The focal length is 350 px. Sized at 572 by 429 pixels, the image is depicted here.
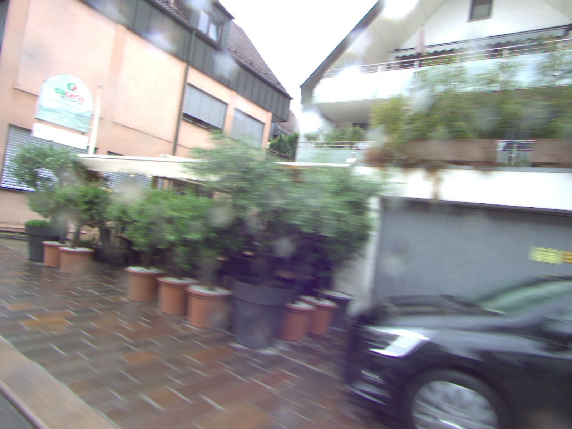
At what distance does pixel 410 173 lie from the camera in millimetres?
5805

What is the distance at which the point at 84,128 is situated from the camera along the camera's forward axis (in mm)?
8470

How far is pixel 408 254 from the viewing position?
233 inches

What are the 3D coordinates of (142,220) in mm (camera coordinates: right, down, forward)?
(-1904, 84, 4754)

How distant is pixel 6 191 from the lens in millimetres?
10333

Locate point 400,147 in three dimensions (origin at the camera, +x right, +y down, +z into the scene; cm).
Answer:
(196, -110, 602)

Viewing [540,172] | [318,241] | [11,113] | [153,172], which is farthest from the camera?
[11,113]

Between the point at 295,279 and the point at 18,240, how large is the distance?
8.98m

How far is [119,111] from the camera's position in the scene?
12690mm

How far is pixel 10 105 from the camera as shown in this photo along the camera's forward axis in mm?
9907

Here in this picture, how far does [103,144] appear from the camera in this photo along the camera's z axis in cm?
1230

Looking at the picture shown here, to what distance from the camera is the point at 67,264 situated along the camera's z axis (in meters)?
6.75

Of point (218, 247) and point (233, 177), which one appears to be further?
point (218, 247)

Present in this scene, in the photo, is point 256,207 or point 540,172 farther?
point 540,172

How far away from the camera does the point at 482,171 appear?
5.22 meters

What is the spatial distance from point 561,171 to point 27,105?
42.1 feet

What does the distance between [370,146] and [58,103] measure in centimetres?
685

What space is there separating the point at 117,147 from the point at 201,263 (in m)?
9.97

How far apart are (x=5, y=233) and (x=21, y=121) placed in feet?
10.2

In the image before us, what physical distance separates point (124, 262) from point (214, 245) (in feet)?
15.7

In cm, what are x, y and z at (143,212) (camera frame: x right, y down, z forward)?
(-193, -2, 488)

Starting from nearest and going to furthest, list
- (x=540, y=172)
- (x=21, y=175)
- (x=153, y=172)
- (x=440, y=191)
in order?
1. (x=540, y=172)
2. (x=440, y=191)
3. (x=153, y=172)
4. (x=21, y=175)

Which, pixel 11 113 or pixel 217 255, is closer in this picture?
pixel 217 255
